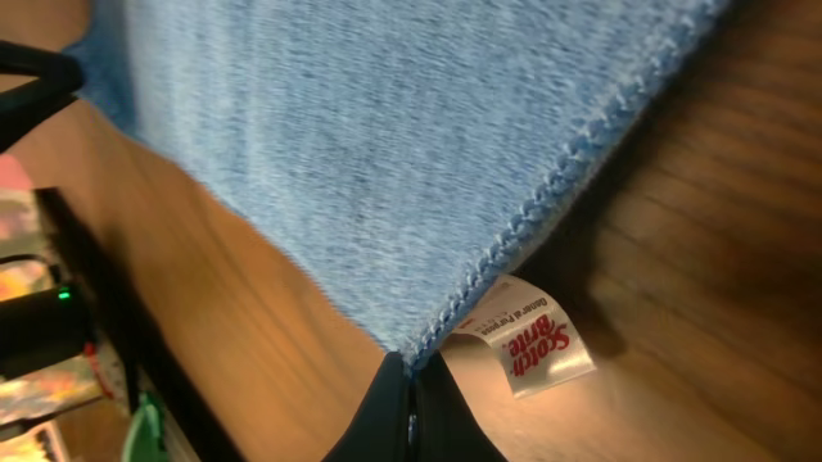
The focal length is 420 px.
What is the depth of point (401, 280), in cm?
12.3
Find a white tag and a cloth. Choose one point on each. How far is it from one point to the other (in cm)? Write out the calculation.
White tag: at (518, 320), depth ≈ 9.5 cm
Cloth: at (401, 127), depth ≈ 11.1 cm
Gap across the image ≈ 5.5 cm
Depth gap = 11.1 - 9.5 = 1.6 cm
Straight-line distance = √(gap across the image² + depth gap²) = √(5.5² + 1.6²) = 5.7 cm
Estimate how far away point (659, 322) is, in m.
0.08
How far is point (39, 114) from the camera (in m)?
0.21
